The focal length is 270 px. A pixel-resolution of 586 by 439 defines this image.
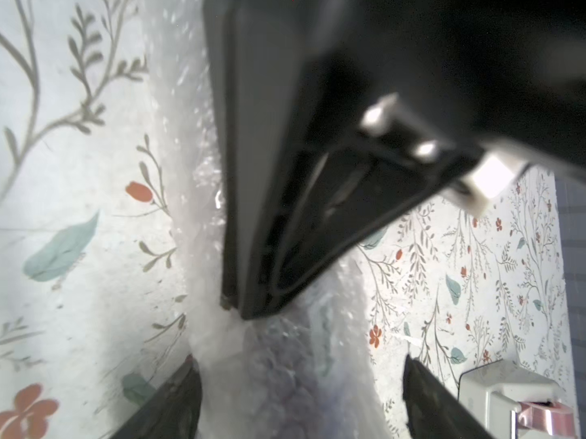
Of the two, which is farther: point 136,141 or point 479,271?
point 479,271

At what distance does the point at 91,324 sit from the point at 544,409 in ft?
1.179

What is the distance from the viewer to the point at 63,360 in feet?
0.353

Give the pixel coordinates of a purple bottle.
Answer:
(286, 389)

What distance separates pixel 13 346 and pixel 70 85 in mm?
93

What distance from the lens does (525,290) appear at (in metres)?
0.355

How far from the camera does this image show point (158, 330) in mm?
124

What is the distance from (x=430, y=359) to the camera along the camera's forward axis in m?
0.232

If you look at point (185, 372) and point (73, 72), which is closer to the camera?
point (185, 372)

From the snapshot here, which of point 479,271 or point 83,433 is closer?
point 83,433

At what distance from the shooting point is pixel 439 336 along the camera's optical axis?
24.2 cm

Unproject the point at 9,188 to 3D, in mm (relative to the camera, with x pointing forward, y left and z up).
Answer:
(102, 101, 10)

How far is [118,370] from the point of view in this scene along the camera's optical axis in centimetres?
11.6

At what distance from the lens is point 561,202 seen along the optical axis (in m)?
0.468

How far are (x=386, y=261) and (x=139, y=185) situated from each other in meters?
0.169

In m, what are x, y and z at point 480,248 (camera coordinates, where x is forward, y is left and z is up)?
(0.291, -0.207, -0.030)

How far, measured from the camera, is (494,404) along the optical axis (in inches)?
9.29

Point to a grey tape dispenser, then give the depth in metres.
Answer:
(518, 398), 0.248 metres

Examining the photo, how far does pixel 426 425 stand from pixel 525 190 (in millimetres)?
427
